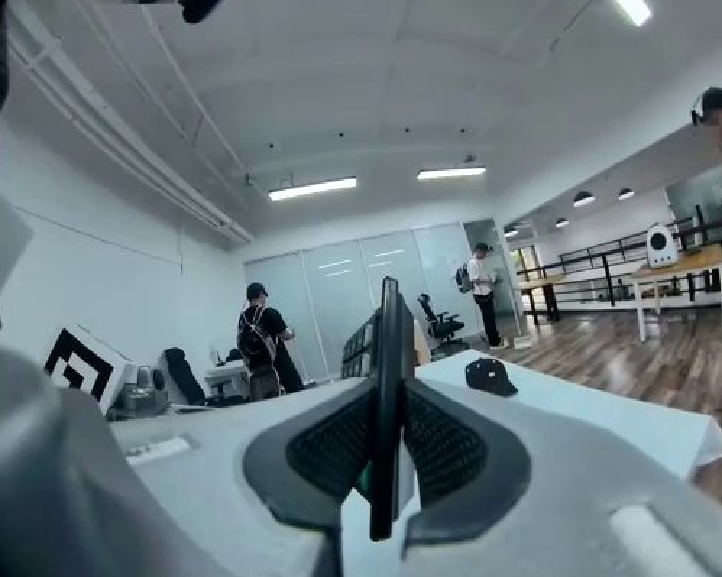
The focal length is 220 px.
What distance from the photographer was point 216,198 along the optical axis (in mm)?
3210

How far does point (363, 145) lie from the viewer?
117.81 inches

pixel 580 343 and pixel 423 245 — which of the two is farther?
pixel 423 245

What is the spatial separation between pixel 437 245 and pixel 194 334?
13.662 ft

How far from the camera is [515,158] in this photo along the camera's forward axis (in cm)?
318.3

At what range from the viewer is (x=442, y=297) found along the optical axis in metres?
3.950

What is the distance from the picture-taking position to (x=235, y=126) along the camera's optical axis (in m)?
2.239

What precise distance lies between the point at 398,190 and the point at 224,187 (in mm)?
3119

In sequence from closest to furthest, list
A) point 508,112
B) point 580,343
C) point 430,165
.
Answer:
1. point 580,343
2. point 508,112
3. point 430,165

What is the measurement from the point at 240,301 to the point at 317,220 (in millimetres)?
1957

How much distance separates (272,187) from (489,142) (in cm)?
420.4

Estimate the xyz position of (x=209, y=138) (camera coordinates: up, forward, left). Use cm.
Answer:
(187.5, 222.8, 205.7)

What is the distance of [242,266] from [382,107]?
133.60 inches

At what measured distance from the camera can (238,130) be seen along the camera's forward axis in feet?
7.629

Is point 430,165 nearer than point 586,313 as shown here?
No

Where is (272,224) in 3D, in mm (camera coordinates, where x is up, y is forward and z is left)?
(1122, 3788, 1620)

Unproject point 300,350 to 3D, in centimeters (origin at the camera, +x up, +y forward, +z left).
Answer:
(-107.0, 372.9, 105.2)

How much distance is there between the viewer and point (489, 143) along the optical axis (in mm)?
3244

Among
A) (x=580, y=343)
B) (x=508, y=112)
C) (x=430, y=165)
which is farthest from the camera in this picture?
(x=430, y=165)

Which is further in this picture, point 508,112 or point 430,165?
point 430,165

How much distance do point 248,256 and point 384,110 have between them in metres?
3.217

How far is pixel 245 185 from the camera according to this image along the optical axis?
323.3 cm

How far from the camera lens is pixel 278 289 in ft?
12.282
